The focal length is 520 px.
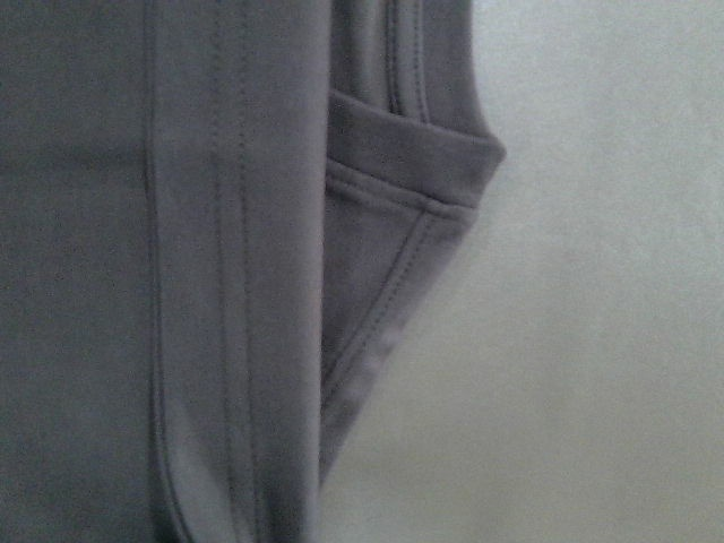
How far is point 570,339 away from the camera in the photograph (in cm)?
15.3

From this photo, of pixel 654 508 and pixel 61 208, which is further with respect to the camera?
pixel 654 508

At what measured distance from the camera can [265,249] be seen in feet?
0.44

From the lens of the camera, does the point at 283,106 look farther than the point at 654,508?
No

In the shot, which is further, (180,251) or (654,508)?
(654,508)

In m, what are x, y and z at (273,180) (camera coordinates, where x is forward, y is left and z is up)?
(0.133, 0.023, 0.023)

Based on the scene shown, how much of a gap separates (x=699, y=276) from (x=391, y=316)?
0.323ft

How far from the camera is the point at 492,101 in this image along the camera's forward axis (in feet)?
0.47

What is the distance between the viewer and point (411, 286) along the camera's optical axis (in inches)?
5.58

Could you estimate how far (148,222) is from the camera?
13.7cm

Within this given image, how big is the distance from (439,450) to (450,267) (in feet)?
0.17

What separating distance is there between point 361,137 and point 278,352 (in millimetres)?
61

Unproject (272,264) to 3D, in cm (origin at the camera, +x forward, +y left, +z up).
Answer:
(13.4, 2.3, 0.1)

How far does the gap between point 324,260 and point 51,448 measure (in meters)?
0.09

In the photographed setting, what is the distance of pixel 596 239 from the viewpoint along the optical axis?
153mm

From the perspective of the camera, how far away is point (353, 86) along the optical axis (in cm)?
14.1

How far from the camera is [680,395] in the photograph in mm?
162

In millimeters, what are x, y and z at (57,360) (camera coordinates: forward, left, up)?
(136, 80, -24)

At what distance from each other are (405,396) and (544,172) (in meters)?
0.07

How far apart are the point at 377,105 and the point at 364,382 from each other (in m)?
0.07

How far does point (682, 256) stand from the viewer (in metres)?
0.16
